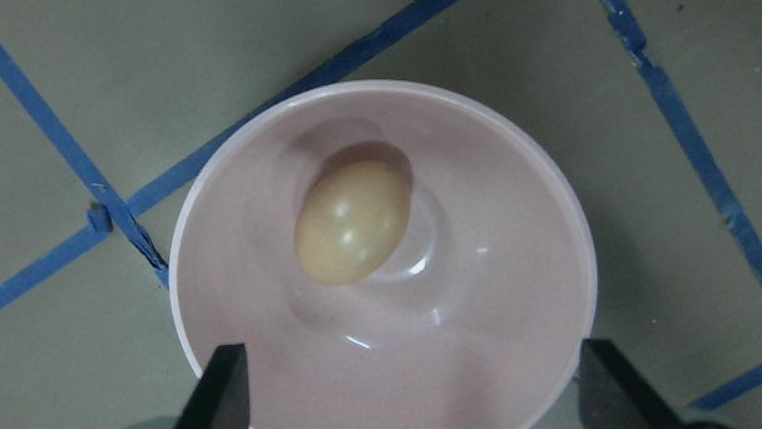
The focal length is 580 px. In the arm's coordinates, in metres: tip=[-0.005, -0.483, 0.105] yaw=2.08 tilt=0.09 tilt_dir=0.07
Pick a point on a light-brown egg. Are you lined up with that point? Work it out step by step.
Light-brown egg: at (352, 222)
Spot straight below the gripper: (400, 238)
Offset right in the picture ≈ -0.019 m
Offset up in the picture ≈ 0.017 m
Picture right, in the arm's axes = (cos(yaw), sin(yaw)) = (cos(2.08), sin(2.08)) = (-0.487, 0.873)
Picture up, in the arm's axes = (-sin(yaw), cos(yaw)) = (-0.873, -0.487)
Move = offset right × picture right + offset up × picture up = -0.019 × (-0.487, 0.873) + 0.017 × (-0.873, -0.487) = (-0.006, -0.025) m
Target = tip + move = (-0.005, -0.483) + (-0.006, -0.025) = (-0.011, -0.508) m
Length of the move = √((-0.006)² + (-0.025)²) = 0.026 m
Lined up (within 0.02 m)? 0.026 ≥ 0.02, so no
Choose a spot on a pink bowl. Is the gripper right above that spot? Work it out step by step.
Pink bowl: at (511, 350)
Spot straight below the gripper: (400, 238)
Offset right in the picture ≈ 0.045 m
Offset up in the picture ≈ -0.035 m
Picture right, in the arm's axes = (cos(yaw), sin(yaw)) = (cos(2.08), sin(2.08)) = (-0.487, 0.873)
Picture up, in the arm's axes = (-sin(yaw), cos(yaw)) = (-0.873, -0.487)
Move = offset right × picture right + offset up × picture up = 0.045 × (-0.487, 0.873) + (-0.035) × (-0.873, -0.487) = (0.009, 0.056) m
Target = tip + move = (-0.005, -0.483) + (0.009, 0.056) = (0.004, -0.427) m
Length of the move = √(0.009² + 0.056²) = 0.057 m
Lined up (within 0.02 m)? 0.057 ≥ 0.02, so no
